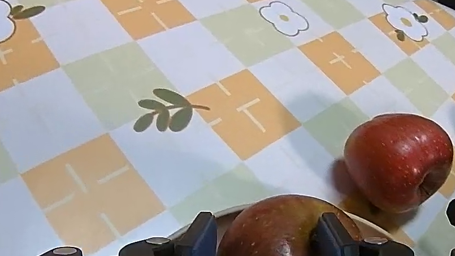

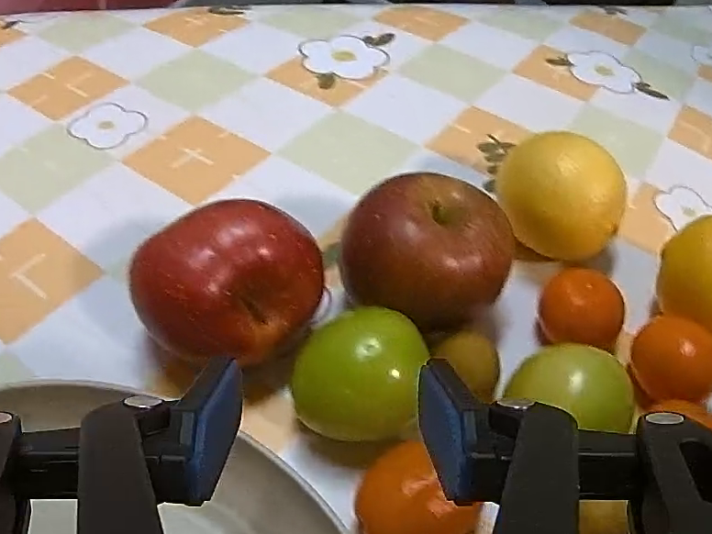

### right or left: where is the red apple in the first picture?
right

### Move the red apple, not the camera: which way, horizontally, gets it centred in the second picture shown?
right

